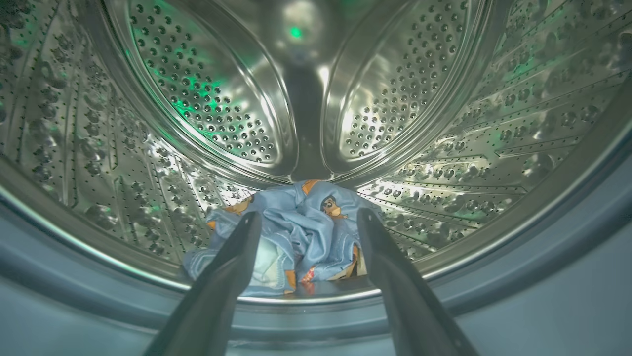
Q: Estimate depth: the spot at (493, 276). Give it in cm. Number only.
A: 13.1
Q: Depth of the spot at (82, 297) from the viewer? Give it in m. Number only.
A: 0.124
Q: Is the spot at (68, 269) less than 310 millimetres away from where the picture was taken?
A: yes
